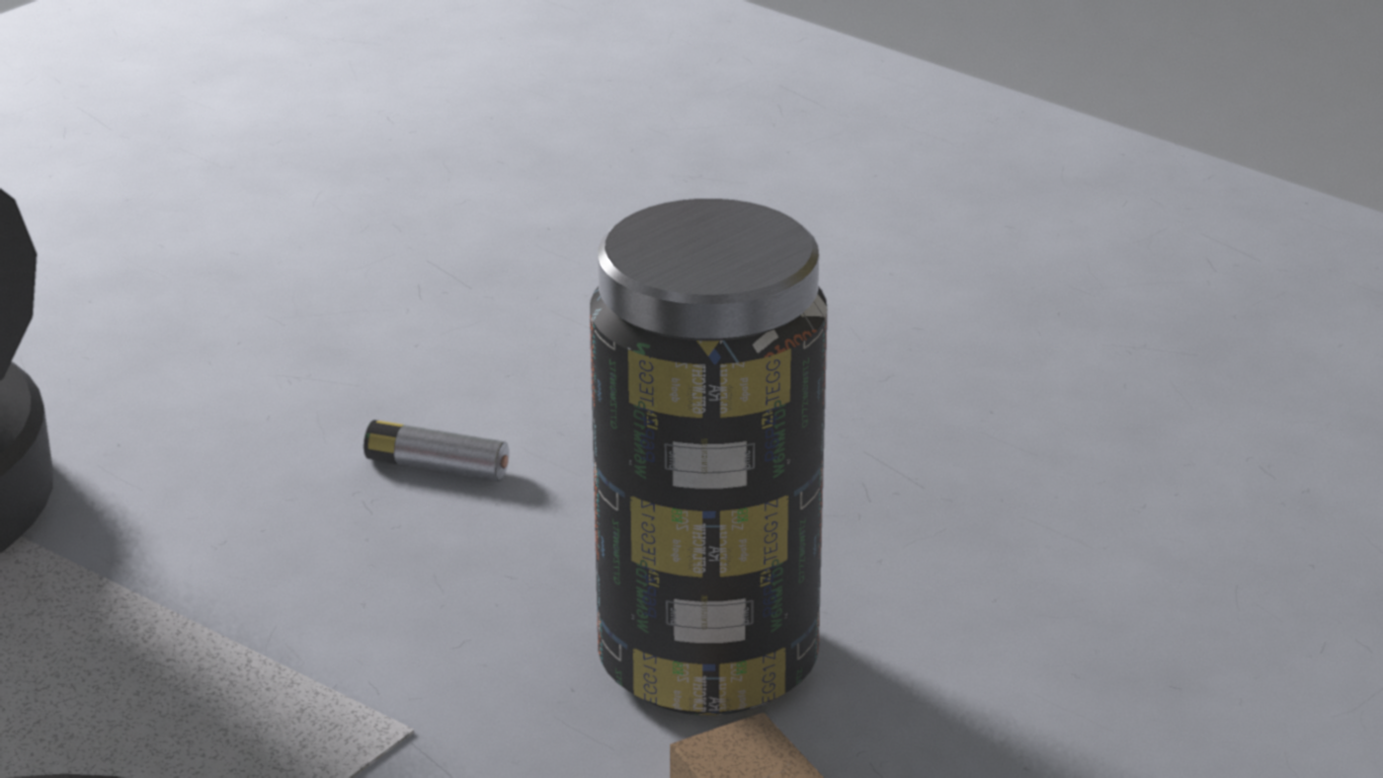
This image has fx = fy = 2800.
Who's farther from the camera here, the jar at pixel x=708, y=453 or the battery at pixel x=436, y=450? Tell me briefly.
The battery, by depth.
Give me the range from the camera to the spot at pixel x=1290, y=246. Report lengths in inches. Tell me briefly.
Roughly 44.5 in from the viewpoint.
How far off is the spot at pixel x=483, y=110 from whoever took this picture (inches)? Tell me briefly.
Close to 49.0 in.
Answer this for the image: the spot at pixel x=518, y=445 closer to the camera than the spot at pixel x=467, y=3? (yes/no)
Yes.
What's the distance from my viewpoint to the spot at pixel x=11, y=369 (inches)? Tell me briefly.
Its depth is about 38.4 in.
